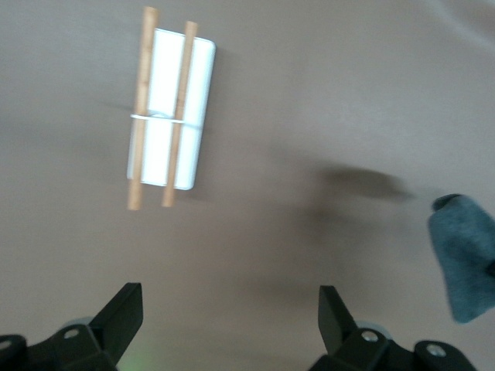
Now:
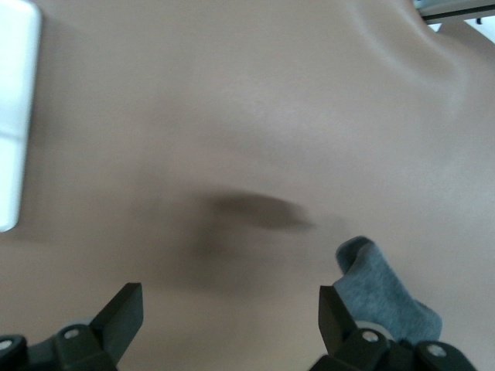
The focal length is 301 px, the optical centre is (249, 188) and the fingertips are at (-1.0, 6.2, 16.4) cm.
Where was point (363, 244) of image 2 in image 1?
[455, 196]
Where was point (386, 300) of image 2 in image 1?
[479, 230]
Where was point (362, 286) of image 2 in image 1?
[454, 217]
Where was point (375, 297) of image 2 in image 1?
[467, 226]
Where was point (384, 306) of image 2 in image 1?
[477, 233]
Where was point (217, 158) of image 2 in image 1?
[327, 137]
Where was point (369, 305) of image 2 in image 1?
[461, 231]
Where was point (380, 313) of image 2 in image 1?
[473, 238]
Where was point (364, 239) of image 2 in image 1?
[457, 194]
